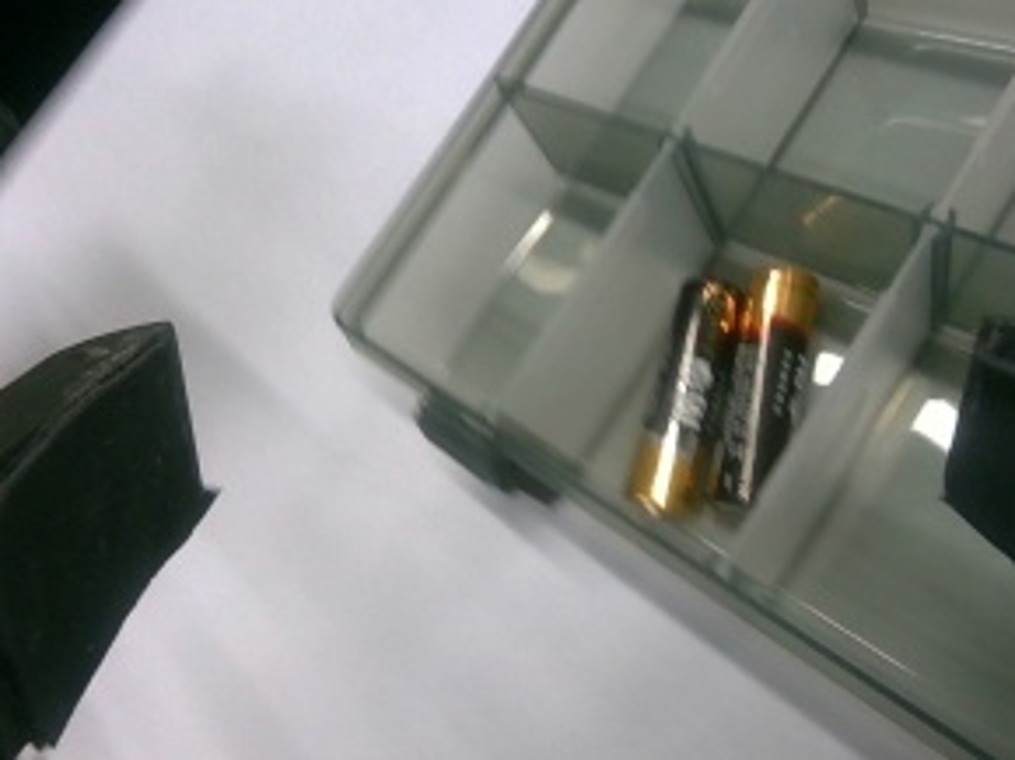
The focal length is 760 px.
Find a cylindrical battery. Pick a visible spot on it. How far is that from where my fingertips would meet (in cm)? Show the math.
Where the fingertips would meet: at (573, 404), depth ~ 11.2 cm
Cylindrical battery: at (680, 422), depth ~ 15.1 cm
Ahead = object depth - fingertip depth = 15.1 - 11.2 = 3.9 cm
Right of the fingertips ~ 2.4 cm
Down from the fingertips ~ 0.6 cm
Total distance = sqrt(ahead**2 + right**2 + down**2) = sqrt(3.9**2 + 2.4**2 + 0.6**2) = 4.6 cm
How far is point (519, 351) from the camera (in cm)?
18.9
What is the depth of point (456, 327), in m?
0.195
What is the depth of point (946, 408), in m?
0.142
